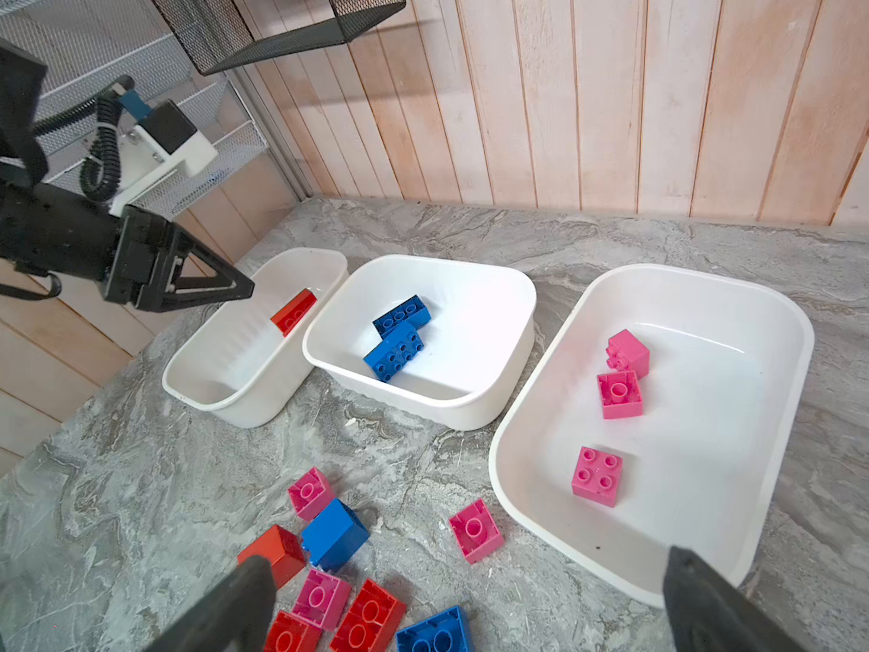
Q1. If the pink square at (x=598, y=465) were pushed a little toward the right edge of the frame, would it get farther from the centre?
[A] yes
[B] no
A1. A

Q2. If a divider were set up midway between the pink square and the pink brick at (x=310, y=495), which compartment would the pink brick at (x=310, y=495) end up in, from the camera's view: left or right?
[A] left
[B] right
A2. A

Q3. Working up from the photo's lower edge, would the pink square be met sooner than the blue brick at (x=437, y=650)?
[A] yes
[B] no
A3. B

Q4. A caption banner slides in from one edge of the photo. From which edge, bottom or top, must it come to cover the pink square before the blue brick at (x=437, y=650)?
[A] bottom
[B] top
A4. B

